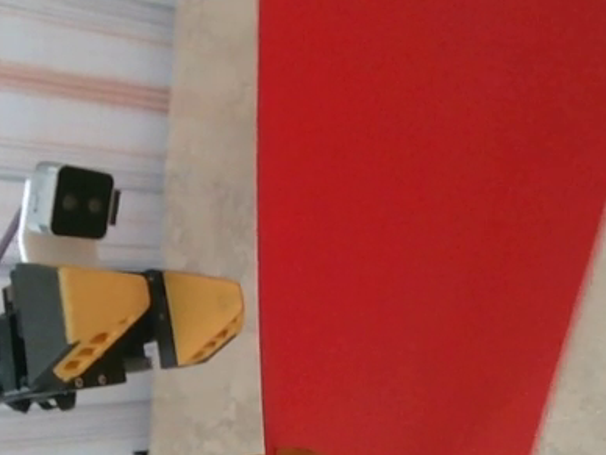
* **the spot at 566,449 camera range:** 26.9 cm
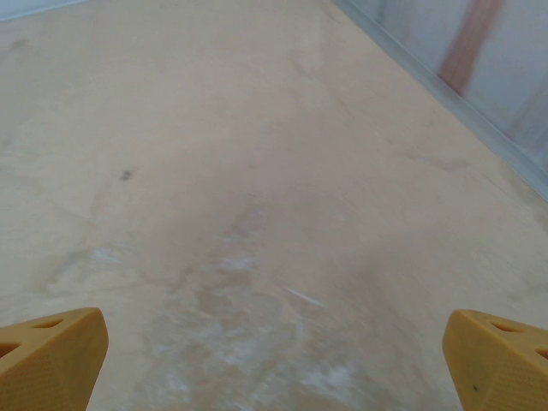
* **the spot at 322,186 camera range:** 20.4 cm
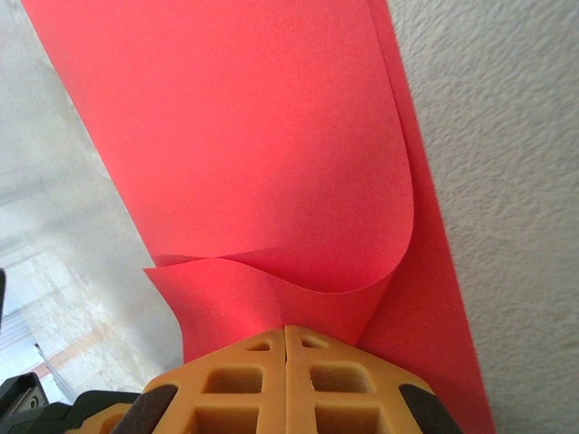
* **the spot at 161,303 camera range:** 14.5 cm
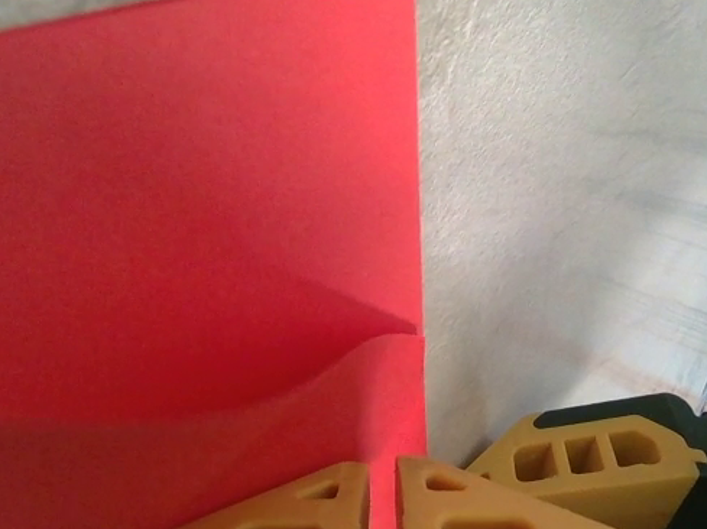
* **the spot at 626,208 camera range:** 17.6 cm
